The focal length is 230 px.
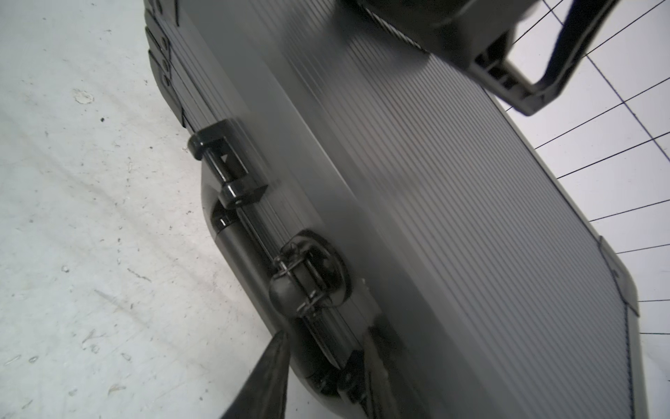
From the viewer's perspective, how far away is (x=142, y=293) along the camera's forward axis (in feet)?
0.418

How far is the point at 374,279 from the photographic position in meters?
0.081

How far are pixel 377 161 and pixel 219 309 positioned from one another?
0.122 metres

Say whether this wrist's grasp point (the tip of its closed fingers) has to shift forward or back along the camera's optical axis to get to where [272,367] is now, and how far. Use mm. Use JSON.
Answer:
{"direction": "back", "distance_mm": 27}

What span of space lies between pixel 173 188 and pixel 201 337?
0.089 m

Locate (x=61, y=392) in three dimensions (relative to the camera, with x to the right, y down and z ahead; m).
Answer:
(-0.117, 0.075, 0.102)

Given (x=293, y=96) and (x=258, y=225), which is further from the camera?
(x=258, y=225)

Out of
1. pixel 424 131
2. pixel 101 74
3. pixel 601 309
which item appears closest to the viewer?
pixel 424 131

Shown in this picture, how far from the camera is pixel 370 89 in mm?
106

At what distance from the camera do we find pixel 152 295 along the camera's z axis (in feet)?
0.423

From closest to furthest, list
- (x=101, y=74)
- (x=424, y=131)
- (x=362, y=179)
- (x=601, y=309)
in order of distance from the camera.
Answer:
(x=362, y=179) < (x=424, y=131) < (x=601, y=309) < (x=101, y=74)

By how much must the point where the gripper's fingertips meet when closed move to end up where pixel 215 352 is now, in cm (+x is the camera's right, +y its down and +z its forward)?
(-6.8, 2.4, 3.7)

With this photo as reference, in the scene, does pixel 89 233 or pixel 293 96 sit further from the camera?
pixel 89 233

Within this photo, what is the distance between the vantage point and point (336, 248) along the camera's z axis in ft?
0.280

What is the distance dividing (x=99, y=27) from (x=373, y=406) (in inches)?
10.91

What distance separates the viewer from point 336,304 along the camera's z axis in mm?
89

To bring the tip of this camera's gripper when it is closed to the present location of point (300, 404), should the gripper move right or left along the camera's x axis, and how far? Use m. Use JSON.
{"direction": "left", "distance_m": 0.021}

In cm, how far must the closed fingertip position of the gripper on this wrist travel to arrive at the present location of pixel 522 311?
7.8

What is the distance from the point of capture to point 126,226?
13.5 centimetres

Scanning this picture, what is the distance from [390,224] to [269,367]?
0.183 ft

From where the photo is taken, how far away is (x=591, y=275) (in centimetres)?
14.6

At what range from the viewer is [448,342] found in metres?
0.078

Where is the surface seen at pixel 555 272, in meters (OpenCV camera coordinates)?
(0.121, 0.031, 0.124)

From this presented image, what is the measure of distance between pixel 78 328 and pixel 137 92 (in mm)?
144

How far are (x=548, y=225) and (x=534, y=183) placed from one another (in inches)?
1.18

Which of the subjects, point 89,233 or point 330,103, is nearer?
point 330,103

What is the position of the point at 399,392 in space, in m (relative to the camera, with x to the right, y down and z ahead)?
(0.019, 0.046, 0.063)
